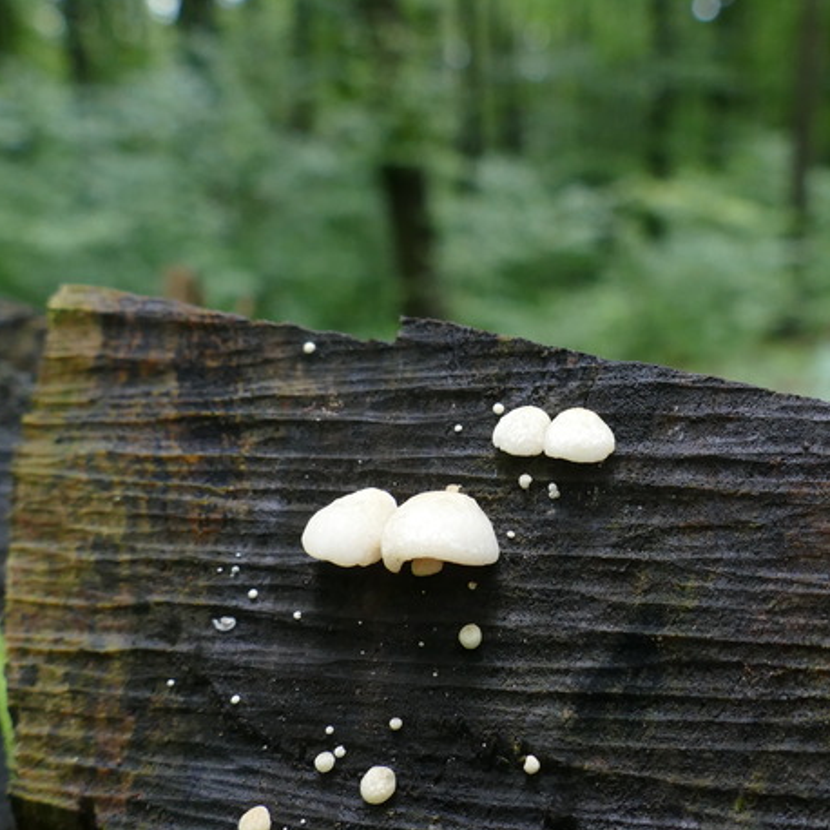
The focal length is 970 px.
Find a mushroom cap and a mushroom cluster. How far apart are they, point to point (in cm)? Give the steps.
Mushroom cap: at (439, 531), depth ~ 12.8 cm
Mushroom cluster: at (403, 531), depth ~ 12.8 cm
Difference across the image ~ 0.5 cm
Depth difference = 12.8 - 12.8 = 0.0 cm
Straight-line distance = sqrt(difference across the image**2 + depth difference**2) = sqrt(0.5**2 + 0.0**2) = 0.5 cm
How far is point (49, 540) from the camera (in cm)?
15.5
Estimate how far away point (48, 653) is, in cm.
14.9
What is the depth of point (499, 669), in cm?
13.3
